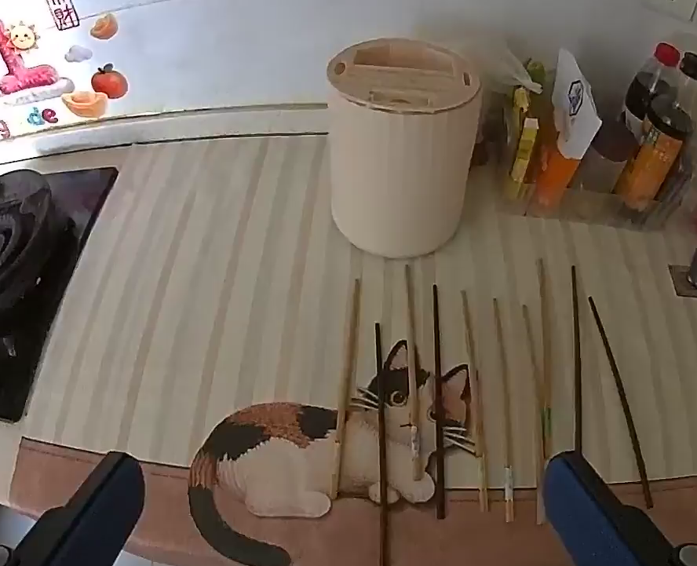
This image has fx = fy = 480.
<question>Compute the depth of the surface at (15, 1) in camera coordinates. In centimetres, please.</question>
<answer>Around 43.6 cm.</answer>
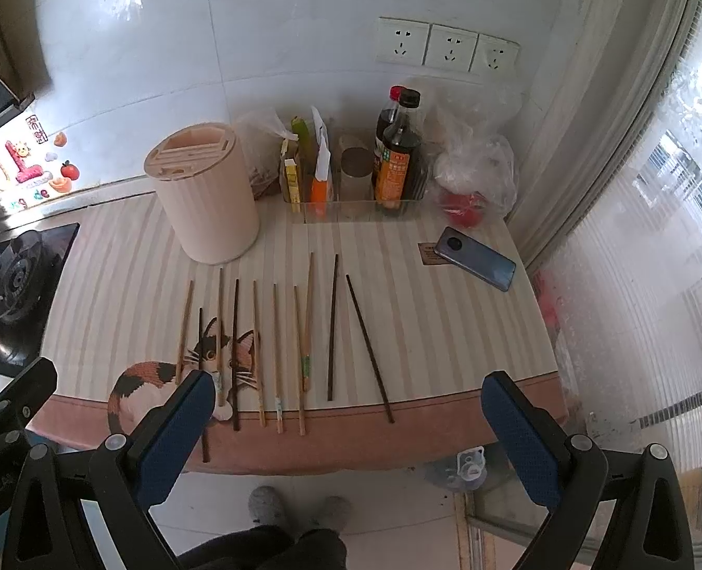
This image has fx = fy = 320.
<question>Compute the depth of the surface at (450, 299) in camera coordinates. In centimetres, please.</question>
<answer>Around 53.6 cm.</answer>
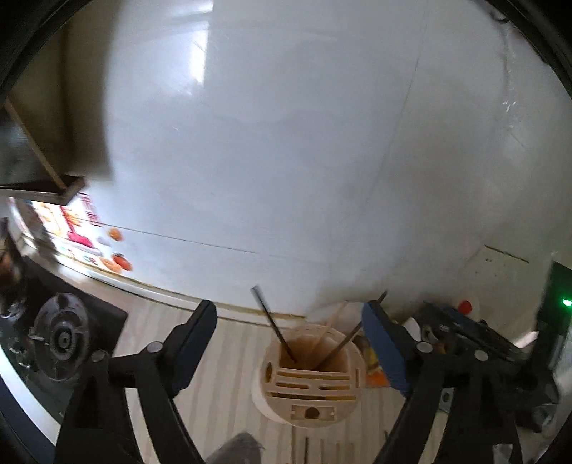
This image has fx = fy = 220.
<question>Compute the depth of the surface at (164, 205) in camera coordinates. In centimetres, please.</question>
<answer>Around 24.9 cm.</answer>
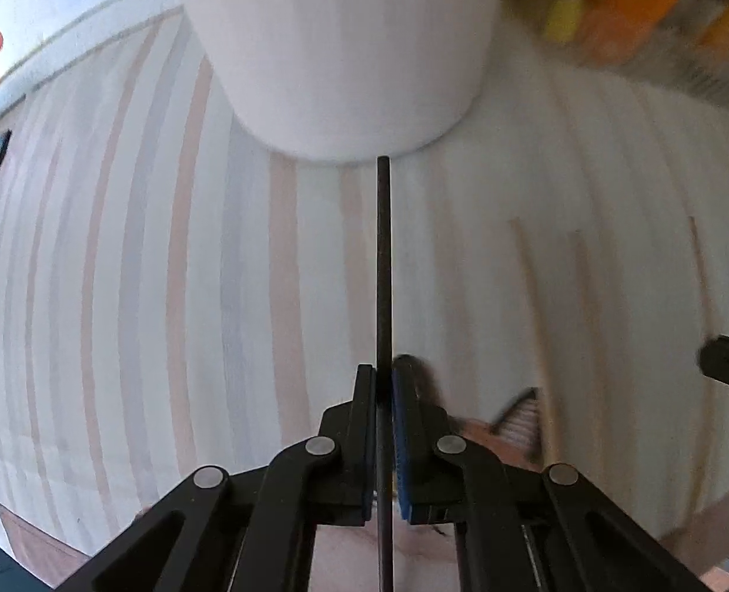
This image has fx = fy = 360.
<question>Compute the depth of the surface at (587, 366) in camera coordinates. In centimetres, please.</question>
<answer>Around 16.0 cm.</answer>
